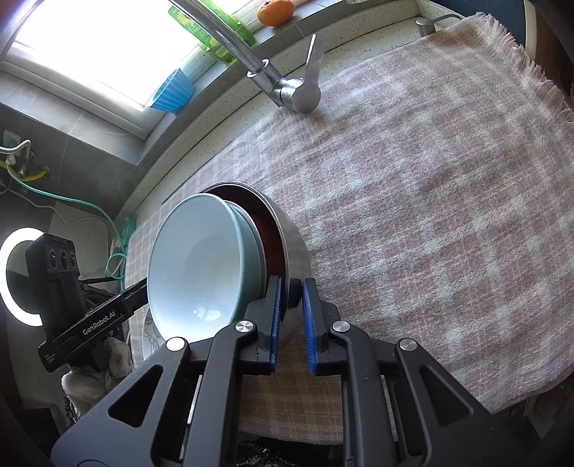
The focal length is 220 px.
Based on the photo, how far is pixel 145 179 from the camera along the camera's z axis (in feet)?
1.75

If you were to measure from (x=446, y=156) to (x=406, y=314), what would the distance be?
14.2cm

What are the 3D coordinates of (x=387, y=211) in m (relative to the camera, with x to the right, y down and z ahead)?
(0.086, -0.014, 0.179)

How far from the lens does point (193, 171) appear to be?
45.1cm

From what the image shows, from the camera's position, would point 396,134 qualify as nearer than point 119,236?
Yes

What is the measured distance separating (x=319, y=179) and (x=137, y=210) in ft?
2.21

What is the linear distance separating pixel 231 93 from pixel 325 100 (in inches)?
9.24

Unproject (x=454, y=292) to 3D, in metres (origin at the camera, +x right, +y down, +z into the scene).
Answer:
(0.131, 0.051, 0.132)

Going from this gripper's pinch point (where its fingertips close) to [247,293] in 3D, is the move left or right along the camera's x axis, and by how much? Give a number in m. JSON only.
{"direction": "left", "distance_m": 0.023}

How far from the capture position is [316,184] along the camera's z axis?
0.23 m

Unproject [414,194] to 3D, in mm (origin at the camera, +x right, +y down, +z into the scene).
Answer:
(109, -29, 168)

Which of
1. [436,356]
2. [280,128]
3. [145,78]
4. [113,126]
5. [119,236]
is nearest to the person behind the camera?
[436,356]

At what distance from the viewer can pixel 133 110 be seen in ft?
1.46

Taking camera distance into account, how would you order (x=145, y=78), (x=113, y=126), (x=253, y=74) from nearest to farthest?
1. (x=253, y=74)
2. (x=145, y=78)
3. (x=113, y=126)

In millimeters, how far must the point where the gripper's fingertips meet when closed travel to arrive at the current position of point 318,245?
86

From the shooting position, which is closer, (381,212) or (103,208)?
(381,212)

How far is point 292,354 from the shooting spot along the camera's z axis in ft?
0.63

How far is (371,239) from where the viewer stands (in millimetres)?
183

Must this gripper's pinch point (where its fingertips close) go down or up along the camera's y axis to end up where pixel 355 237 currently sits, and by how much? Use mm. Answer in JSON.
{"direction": "up", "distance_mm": 28}

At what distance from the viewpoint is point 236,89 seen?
375mm

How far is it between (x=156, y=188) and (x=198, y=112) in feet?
0.91

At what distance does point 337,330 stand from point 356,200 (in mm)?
144

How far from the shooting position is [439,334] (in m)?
0.13

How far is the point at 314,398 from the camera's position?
0.17m

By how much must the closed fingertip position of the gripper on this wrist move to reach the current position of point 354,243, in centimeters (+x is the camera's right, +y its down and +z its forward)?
(5.8, -2.2, 6.1)

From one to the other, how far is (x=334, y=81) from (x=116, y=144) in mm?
573
